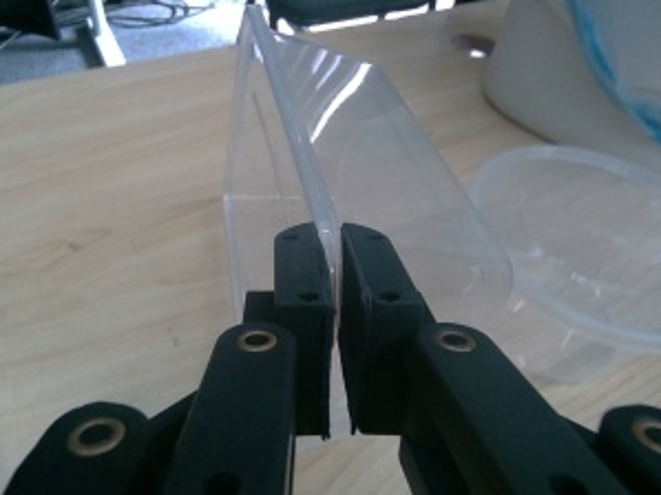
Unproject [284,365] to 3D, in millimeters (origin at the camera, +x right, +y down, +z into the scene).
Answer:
(-7, 17, 67)

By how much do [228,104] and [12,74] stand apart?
1.443 metres

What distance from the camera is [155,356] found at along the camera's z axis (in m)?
0.225

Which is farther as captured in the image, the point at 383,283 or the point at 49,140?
the point at 49,140

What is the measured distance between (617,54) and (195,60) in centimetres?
31.8

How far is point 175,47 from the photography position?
5.253 feet

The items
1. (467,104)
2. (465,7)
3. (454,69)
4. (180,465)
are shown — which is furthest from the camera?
(465,7)

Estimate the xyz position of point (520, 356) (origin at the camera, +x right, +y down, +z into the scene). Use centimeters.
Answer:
(9.1, 5.3, 24.0)

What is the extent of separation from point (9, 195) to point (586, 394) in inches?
13.58

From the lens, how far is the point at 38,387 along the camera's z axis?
206mm

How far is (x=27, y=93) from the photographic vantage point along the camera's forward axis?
355mm

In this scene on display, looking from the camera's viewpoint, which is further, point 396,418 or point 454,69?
point 454,69

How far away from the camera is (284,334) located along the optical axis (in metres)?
0.074

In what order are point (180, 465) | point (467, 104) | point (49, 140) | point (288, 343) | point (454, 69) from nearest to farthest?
point (180, 465) → point (288, 343) → point (49, 140) → point (467, 104) → point (454, 69)

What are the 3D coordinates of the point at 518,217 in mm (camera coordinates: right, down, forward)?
(90, -14, 242)

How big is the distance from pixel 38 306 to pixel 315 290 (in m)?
0.213

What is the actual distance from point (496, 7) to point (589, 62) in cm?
28.6

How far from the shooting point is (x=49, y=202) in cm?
28.3

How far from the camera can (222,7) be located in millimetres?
1835

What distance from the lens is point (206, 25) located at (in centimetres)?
173.0

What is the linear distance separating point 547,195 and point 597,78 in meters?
0.129

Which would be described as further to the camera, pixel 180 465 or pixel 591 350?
pixel 591 350

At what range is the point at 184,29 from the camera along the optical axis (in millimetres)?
1687
